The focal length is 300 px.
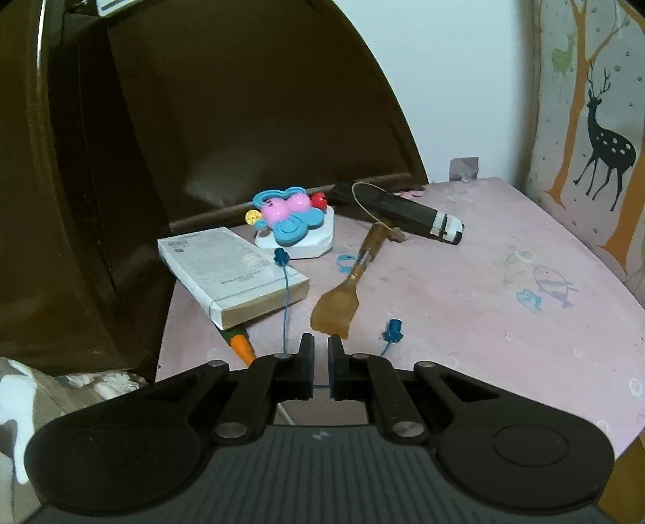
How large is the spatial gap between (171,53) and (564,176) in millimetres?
474

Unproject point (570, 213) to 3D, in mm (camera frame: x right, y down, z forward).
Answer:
(317, -68, 279)

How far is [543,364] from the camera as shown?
0.558 ft

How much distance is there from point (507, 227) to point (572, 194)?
0.109 m

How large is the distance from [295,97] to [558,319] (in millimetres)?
331

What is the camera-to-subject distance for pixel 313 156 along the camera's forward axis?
0.328m

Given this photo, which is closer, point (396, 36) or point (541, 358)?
point (541, 358)

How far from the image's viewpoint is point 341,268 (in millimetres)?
282

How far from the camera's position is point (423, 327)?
0.713ft

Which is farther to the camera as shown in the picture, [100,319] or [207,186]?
[207,186]

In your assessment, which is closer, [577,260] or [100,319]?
[100,319]

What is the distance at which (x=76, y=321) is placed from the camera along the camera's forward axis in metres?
0.177

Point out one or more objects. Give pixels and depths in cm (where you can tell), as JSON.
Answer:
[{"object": "box", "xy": [232, 270], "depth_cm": 24.9}, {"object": "blue cord", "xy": [285, 300]}, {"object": "table", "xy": [484, 290], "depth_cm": 23.6}]

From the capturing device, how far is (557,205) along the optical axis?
0.303 meters

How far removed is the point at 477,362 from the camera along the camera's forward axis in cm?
18.6

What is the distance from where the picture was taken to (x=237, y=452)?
0.169 ft

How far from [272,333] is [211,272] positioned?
0.237ft

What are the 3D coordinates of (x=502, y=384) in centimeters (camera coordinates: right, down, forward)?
(12.6, 8.0, 16.8)
